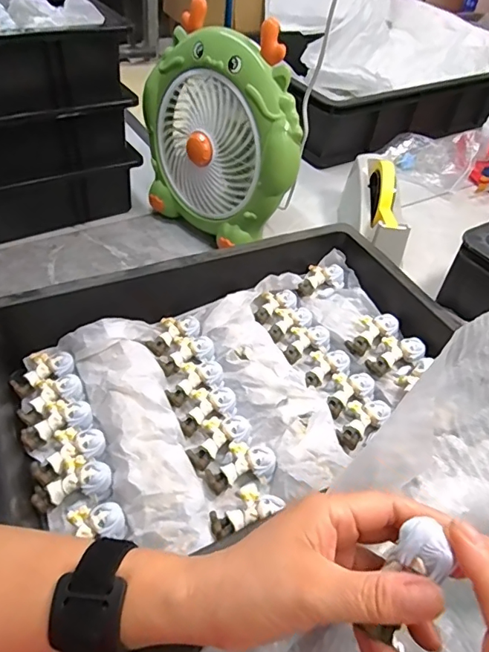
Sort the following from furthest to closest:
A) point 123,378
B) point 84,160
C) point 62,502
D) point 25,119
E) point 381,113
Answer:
point 381,113, point 84,160, point 25,119, point 123,378, point 62,502

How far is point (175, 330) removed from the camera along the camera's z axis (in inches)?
20.52

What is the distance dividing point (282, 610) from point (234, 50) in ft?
1.729

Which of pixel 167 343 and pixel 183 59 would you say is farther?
pixel 183 59

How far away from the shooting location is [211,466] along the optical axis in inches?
17.25

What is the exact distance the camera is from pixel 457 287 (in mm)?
592

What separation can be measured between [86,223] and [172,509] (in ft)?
1.582

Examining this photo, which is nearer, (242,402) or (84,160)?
(242,402)

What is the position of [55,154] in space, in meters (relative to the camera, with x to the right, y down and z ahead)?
(-0.242, -0.220, 0.610)

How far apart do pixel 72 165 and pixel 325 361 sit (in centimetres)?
41.1

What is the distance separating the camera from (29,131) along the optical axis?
57.9 centimetres

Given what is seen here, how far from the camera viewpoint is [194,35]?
551 mm

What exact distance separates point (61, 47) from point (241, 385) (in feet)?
1.348

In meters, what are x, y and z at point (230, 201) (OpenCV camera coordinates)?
(-0.019, -0.165, 0.633)

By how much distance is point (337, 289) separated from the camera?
1.926 ft

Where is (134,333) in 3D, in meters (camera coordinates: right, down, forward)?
(-0.116, 0.008, 0.501)

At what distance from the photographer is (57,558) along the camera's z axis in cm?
23.9

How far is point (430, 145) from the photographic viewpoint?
87.0 cm

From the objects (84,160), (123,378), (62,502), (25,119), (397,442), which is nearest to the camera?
(397,442)

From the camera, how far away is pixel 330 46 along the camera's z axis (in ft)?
3.463

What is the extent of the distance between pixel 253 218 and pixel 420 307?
0.231 m

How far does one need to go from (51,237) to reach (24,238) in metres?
0.037

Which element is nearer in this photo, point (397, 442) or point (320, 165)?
point (397, 442)
